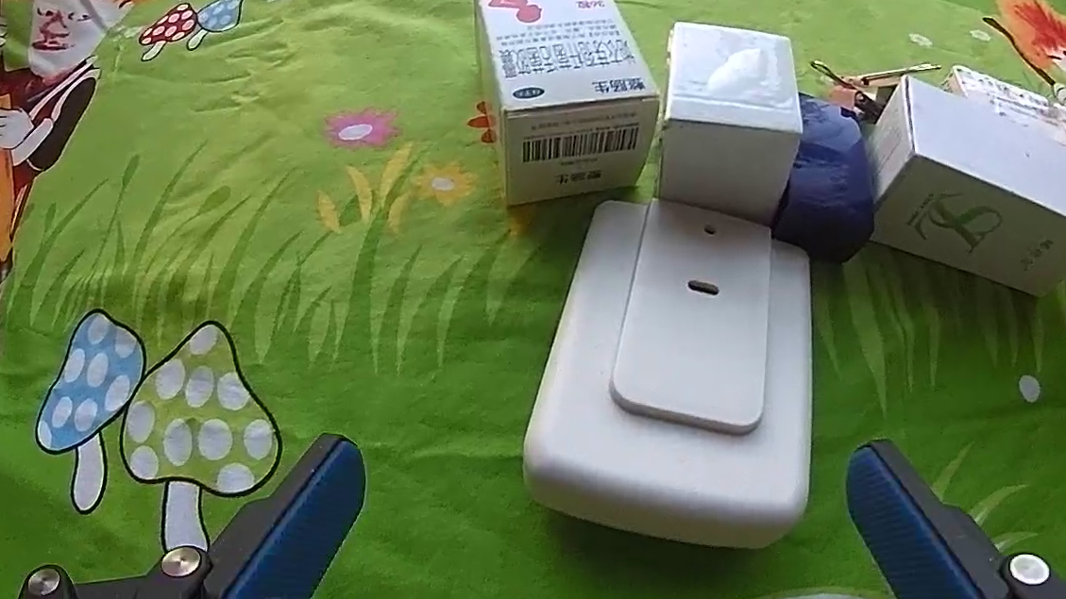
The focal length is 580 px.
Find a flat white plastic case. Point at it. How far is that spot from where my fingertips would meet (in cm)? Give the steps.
Where the fingertips would meet: at (602, 422), depth: about 13.1 cm
Flat white plastic case: at (674, 396), depth: about 11.9 cm
Ahead = object depth - fingertip depth = 11.9 - 13.1 = -1.2 cm
Right of the fingertips: about 1.5 cm
Down from the fingertips: about -0.8 cm
Straight-line distance = sqrt(ahead^2 + right^2 + down^2) = sqrt((-1.2)^2 + 1.5^2 + (-0.8)^2) = 2.1 cm
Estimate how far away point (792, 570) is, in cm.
12.6
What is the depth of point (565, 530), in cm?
12.7
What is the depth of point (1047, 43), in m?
0.262
